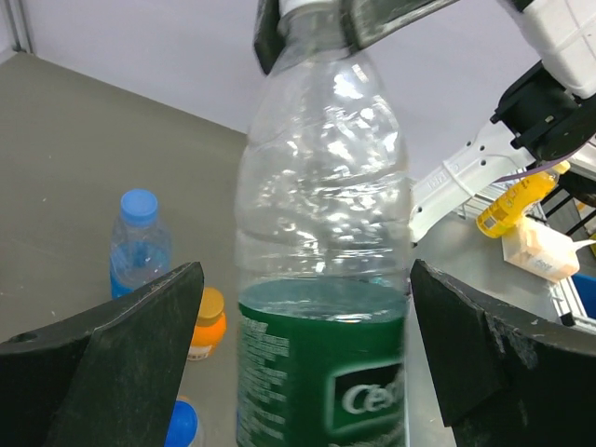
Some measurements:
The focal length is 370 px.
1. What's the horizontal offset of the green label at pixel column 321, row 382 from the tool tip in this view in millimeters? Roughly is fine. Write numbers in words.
five millimetres to the right
